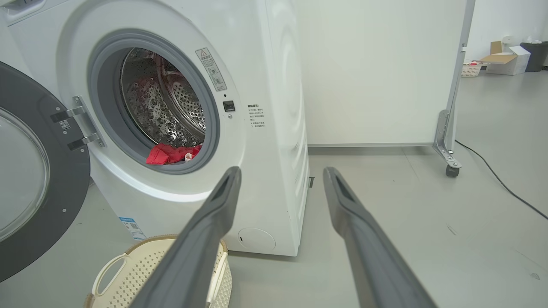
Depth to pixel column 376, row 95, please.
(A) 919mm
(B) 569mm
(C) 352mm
A
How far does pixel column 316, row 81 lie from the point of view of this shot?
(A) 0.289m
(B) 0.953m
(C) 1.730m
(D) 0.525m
B
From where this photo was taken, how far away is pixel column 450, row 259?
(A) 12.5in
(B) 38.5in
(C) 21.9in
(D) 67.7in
C
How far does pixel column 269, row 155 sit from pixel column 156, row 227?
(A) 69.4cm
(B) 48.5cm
B
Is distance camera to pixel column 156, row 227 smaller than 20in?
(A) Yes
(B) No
B
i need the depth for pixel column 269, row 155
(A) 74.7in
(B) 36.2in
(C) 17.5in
C
